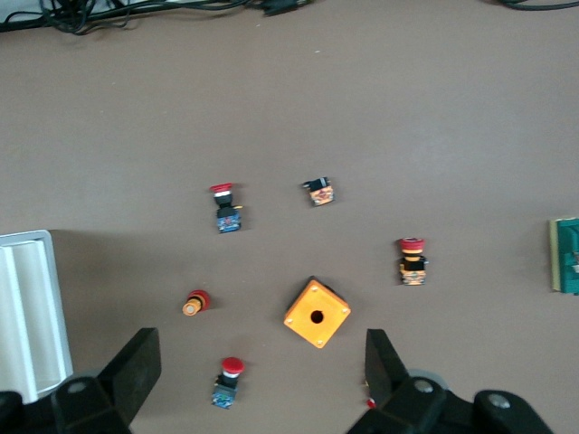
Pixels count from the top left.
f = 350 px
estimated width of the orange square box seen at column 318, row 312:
0.077 m
